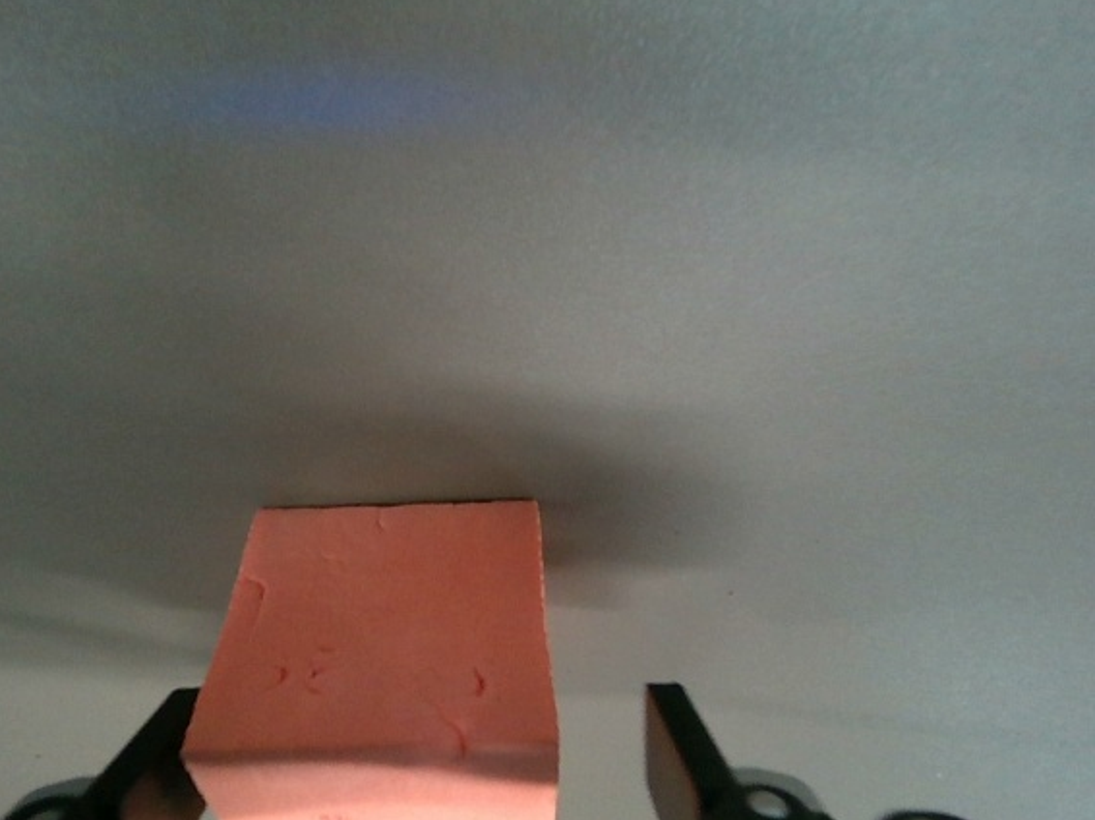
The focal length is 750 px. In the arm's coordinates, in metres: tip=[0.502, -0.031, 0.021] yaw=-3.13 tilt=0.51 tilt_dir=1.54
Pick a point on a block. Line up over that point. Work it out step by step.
Block: pixel (384, 660)
Going straight down, the gripper lands at: (431, 700)
Gap right in the picture ≈ -0.006 m
Gap up in the picture ≈ 0.035 m
Picture right, in the arm's axes = (cos(yaw), sin(yaw)) = (cos(-3.13), sin(-3.13)) = (-1.000, -0.012)
Picture up, in the arm's axes = (-sin(yaw), cos(yaw)) = (0.012, -1.000)
Move = gap right * picture right + gap up * picture up = -0.006 * (-1.000, -0.012) + 0.035 * (0.012, -1.000) = (0.006, -0.035) m
Goal = tip + move = (0.502, -0.031) + (0.006, -0.035) = (0.508, -0.066) m
Distance to move = sqrt(0.006^2 + (-0.035)^2) = 0.036 m
Lined up already (within 0.02 m)? 0.036 >= 0.02, so no
